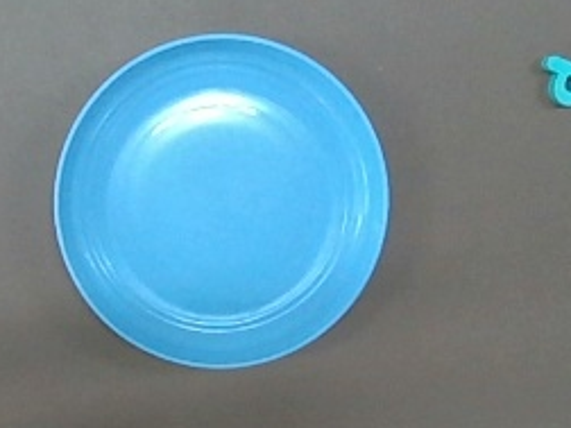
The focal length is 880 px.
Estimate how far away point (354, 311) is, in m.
0.557
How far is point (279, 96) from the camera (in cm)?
52.4
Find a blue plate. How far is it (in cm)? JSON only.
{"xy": [220, 177], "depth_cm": 53.4}
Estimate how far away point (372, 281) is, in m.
0.554
